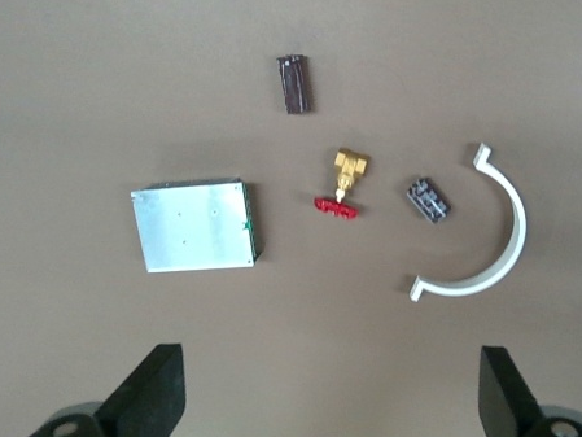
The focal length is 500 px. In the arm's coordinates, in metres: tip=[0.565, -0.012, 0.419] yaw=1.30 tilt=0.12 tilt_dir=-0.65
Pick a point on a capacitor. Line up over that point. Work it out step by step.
Capacitor: pixel (294, 84)
Where the gripper would land: (370, 165)
Error right in the picture ≈ -0.079 m
Error up in the picture ≈ 0.092 m
Picture right, in the arm's axes = (cos(yaw), sin(yaw)) = (cos(1.30), sin(1.30)) = (0.267, 0.964)
Picture up, in the arm's axes = (-sin(yaw), cos(yaw)) = (-0.964, 0.267)
Move = error right · picture right + error up · picture up = -0.079 · (0.267, 0.964) + 0.092 · (-0.964, 0.267) = (-0.110, -0.052) m
New position = tip + move = (0.565, -0.012) + (-0.110, -0.052) = (0.455, -0.064) m
Distance to move = √((-0.110)² + (-0.052)²) = 0.122 m
Lined up before moving (within 0.02 m)? 0.122 ≥ 0.02, so no
